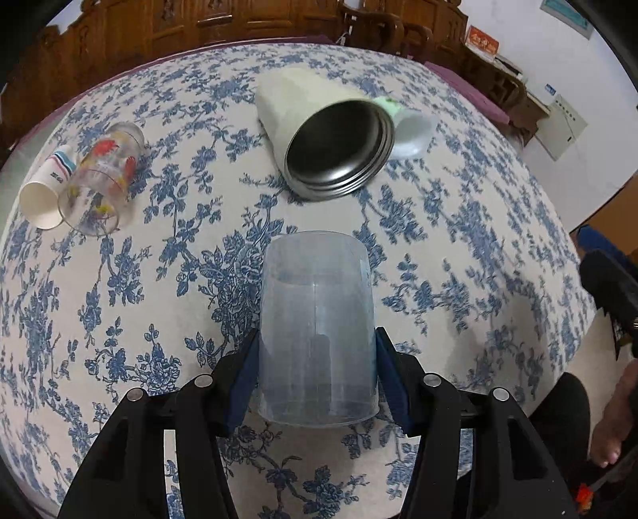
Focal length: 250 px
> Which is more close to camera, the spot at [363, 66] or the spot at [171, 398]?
The spot at [171, 398].
